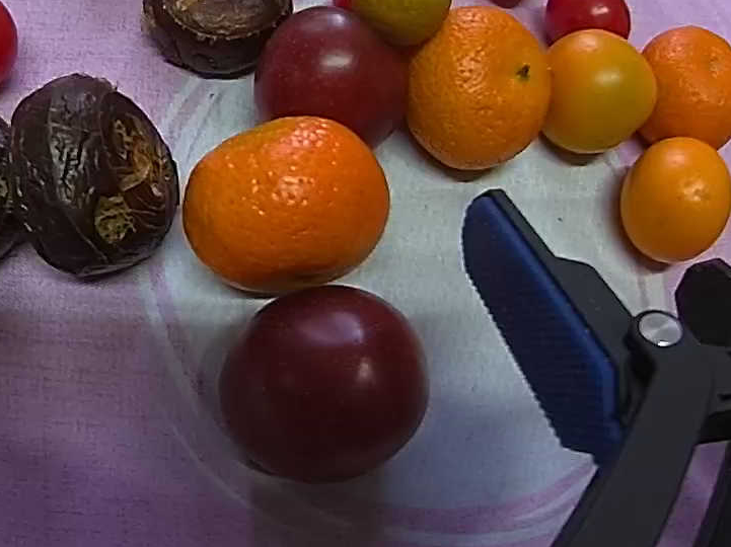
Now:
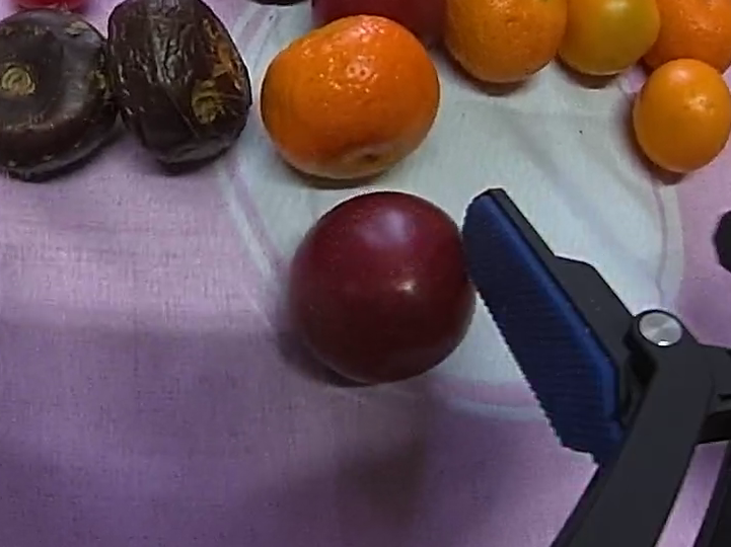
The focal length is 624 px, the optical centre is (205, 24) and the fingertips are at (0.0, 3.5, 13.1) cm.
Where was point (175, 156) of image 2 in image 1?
[84, 272]
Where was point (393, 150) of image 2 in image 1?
[332, 270]
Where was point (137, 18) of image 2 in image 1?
[36, 125]
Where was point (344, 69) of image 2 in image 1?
[269, 191]
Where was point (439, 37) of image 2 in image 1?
[401, 121]
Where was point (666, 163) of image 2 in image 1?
[654, 254]
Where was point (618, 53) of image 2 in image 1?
[608, 132]
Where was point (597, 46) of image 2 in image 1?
[584, 124]
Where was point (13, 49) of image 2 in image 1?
out of view
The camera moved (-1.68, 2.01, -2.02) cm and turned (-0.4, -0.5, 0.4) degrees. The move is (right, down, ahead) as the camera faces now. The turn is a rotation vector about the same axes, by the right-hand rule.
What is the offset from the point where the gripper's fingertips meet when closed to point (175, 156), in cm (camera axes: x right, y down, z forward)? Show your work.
In image 1: (84, 272)
Lens distortion: too large to triangulate
Depth ≈ 14.0 cm
Right of the camera = (x - centre x) × depth / focal length = (175 - 205) × 14.0 / 624 = -0.7 cm
Down from the camera = (y - centre y) × depth / focal length = (156 - 24) × 14.0 / 624 = 3.0 cm
From the fingertips = (right, down, depth) - fingertips = (-0.7, 3.0, 14.0) - (0.0, 3.5, 13.1) = (-0.7, -0.5, 0.9) cm
Between the fingers? maybe
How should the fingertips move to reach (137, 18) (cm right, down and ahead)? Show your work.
In image 1: (36, 125)
Lens distortion: small
With the camera's turn undone = (36, 125) rotated by (0.4, 0.5, -0.4) degrees = (43, 121)
Parallax in y = 121 - 18 = 103 px
Pixels from centre = 121 - 24 = 97 px
Depth = (focal length × move down - pixels from centre × move ahead) / parallax = (624 × 2.01 - 97 × (-2.02)) / 103 = (1254.24 - (-195.94)) / 103 = 1450.18 / 103 = 14.1 cm
Right of the camera = (x - centre x) × depth / focal length = (137 - 205) × 14.1 / 624 = -1.5 cm
Down from the camera = (y - centre y) × depth / focal length = (18 - 24) × 14.1 / 624 = -0.1 cm
From the fingertips = (right, down, depth) - fingertips = (-1.5, -0.1, 14.1) - (0.0, 3.5, 13.1) = (-1.5, -3.6, 1.0) cm
Between the fingers? no
